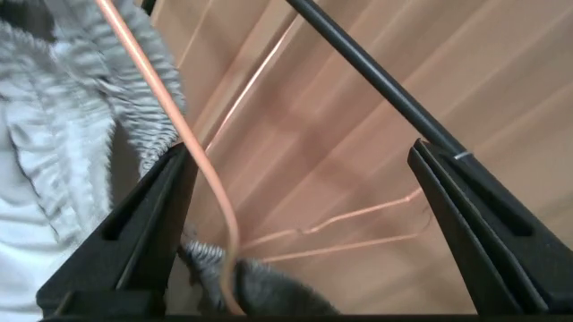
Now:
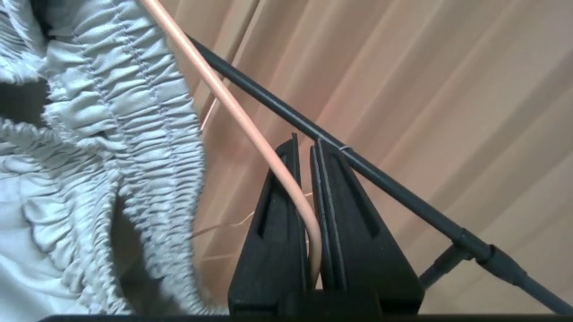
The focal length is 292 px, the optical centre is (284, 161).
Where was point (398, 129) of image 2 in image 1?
[499, 134]
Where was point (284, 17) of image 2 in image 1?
out of view
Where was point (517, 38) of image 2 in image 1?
out of view
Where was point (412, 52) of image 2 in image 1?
[555, 39]
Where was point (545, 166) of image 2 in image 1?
out of view
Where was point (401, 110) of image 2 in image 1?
[511, 112]
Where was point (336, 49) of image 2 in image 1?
[447, 19]
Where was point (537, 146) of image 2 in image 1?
out of view
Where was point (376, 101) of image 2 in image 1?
[481, 95]
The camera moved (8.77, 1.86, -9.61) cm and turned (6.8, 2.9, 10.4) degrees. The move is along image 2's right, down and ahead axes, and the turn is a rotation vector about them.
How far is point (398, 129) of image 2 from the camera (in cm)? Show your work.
Match in image 1: (499, 134)
Lens distortion: small
Without the rotation = (499, 134) rotated by (-6.8, -2.9, -10.4) degrees = (470, 134)
Parallax in x = 470 - 398 = 72 px
Pixels from centre = 470 - 284 = 186 px
Depth = (focal length × move right - pixels from centre × move ahead) / parallax = (292 × 8.77 - 186 × (-9.61)) / 72 = (2560.84 - (-1787.46)) / 72 = 4348.3 / 72 = 60.4 cm
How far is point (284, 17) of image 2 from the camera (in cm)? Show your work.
Match in image 1: out of view, so can't triangulate
Depth by eye ≈ 60.5 cm
